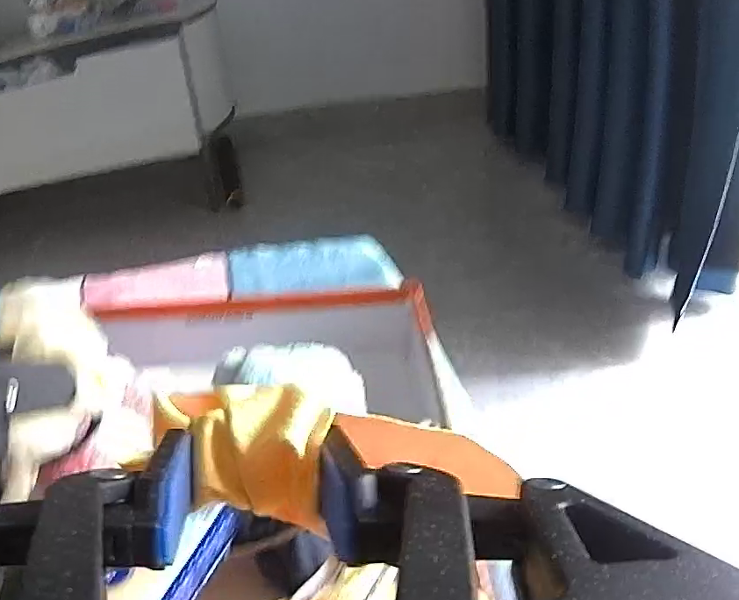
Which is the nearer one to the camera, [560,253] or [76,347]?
[76,347]

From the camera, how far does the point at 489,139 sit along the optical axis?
1600 mm

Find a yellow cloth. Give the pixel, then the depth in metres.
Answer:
(262, 446), 0.134 metres

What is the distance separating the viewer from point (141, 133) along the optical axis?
1.172 metres

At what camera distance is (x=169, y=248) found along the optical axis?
1.293 m

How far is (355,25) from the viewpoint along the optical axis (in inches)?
62.60

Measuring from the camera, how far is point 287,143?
1645 millimetres

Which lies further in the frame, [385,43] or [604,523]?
[385,43]

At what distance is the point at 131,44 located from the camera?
109.6cm

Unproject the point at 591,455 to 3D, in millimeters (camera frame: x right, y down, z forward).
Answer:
(302, 204, 824)

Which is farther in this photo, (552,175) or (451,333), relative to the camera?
(552,175)

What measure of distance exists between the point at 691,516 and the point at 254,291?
0.639 m

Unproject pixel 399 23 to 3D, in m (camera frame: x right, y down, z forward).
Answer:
(0.100, -0.718, 1.609)

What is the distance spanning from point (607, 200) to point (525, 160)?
39.4 centimetres

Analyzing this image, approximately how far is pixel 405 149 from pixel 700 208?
2.728 feet

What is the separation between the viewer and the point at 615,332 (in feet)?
3.313

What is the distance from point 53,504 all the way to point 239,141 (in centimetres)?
168.6

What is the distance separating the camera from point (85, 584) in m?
0.060
